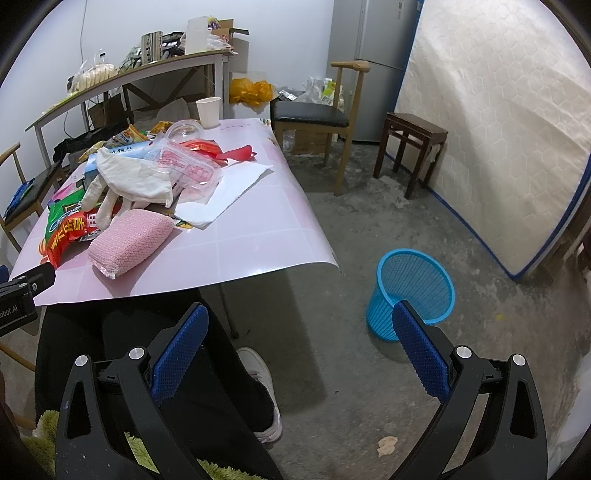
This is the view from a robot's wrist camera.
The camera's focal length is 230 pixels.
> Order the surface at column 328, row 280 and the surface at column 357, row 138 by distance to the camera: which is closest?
the surface at column 328, row 280
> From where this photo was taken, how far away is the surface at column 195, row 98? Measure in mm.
1278 mm
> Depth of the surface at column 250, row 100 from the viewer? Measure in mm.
1452 mm
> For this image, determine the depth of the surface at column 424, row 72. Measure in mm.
1081 mm
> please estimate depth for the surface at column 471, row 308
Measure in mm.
742 mm
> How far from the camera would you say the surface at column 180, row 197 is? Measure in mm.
283 mm
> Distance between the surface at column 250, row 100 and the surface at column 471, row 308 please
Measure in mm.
1911 mm
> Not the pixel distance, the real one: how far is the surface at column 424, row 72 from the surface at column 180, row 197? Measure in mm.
1742 mm
